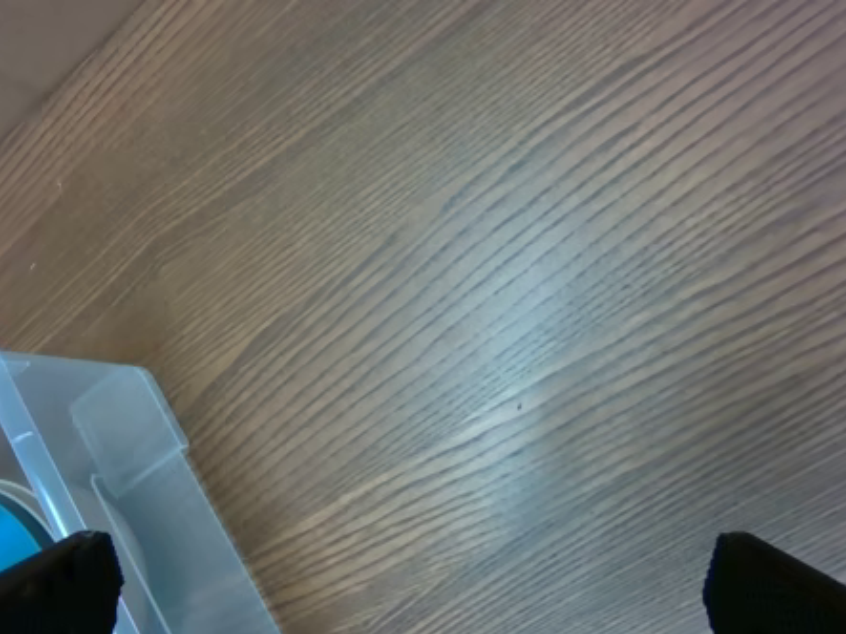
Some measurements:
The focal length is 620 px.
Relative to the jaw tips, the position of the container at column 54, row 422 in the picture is higher.
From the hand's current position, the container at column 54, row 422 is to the left.
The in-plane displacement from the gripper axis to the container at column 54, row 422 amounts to 18.8 centimetres left and 10.6 centimetres down.
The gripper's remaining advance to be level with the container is 20.9 centimetres.
